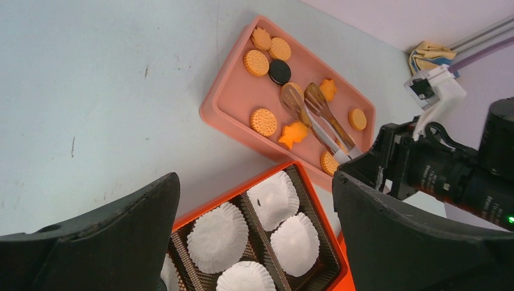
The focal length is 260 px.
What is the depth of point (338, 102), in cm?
55.3
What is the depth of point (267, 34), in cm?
47.1
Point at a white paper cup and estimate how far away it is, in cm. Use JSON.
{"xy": [272, 195], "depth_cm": 43.0}
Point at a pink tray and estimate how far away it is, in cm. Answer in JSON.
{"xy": [241, 92], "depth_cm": 43.2}
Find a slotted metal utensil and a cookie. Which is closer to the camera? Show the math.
Slotted metal utensil: at (316, 103), depth ≈ 47.7 cm
Cookie: at (263, 119), depth ≈ 42.6 cm
Compare the depths: 42.6 < 47.7
Closer: cookie
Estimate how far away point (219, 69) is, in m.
0.438
